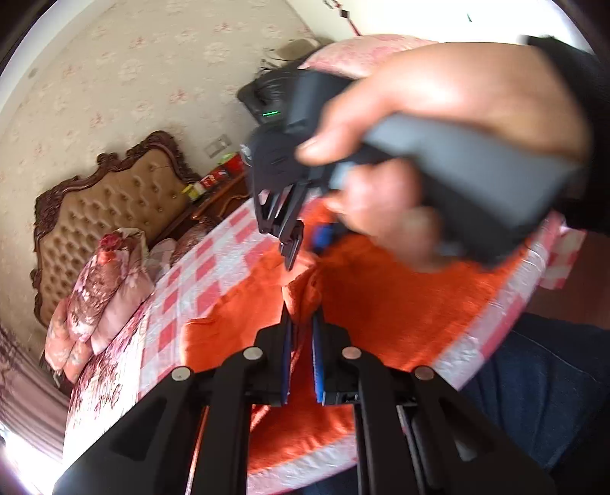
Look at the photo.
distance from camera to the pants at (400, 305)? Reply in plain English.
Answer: From the lens, the pants at (400, 305) is about 6.9 inches away.
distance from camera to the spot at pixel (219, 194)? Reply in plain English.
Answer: From the lens, the spot at pixel (219, 194) is about 43.0 inches away.
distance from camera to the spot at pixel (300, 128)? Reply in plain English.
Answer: From the lens, the spot at pixel (300, 128) is about 4.7 inches away.
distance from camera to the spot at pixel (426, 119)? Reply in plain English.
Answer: From the lens, the spot at pixel (426, 119) is about 2.6 inches away.
